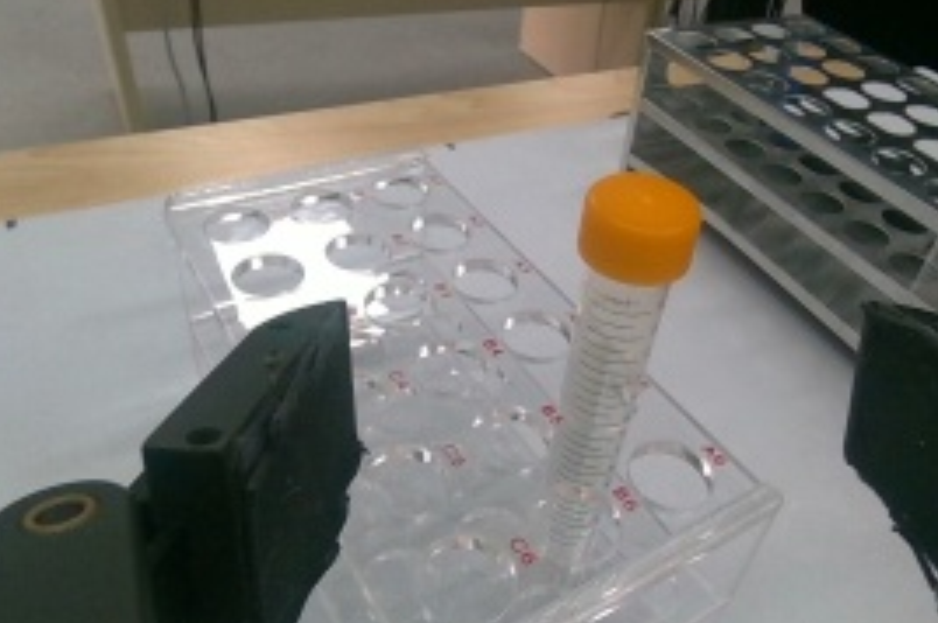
The width of the orange cap @ x=642, y=211 is 0.020 m.
The orange cap @ x=642, y=211 sits 0.131 m from the camera.
